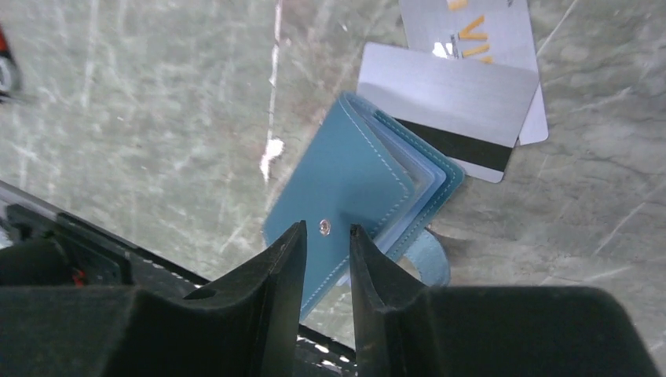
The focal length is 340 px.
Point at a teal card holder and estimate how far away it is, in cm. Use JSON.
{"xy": [345, 173], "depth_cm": 16.6}
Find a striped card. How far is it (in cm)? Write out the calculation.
Location: (451, 110)
Endpoints: (359, 78), (520, 129)
Size in pixels = √((520 − 359)² + (129 − 78)²) = 169 px
True size ≈ 8.6 cm
Depth = focal length × true size ÷ size in pixels = 340 × 8.6 ÷ 169 = 17.3 cm
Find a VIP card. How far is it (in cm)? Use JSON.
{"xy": [487, 31], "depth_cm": 15.6}
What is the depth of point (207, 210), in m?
0.266
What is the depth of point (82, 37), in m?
0.275
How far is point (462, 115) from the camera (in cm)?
17.0
